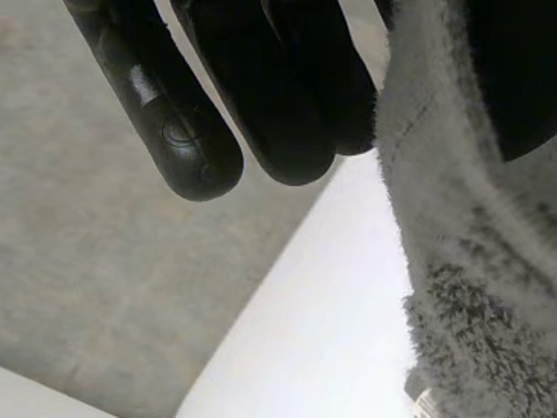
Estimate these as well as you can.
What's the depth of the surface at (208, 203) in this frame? about 763 mm
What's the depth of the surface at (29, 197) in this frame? about 717 mm
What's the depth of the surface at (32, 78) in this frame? about 694 mm
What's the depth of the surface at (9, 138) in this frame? about 701 mm
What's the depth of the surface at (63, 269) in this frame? about 740 mm
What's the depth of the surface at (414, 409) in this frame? about 477 mm
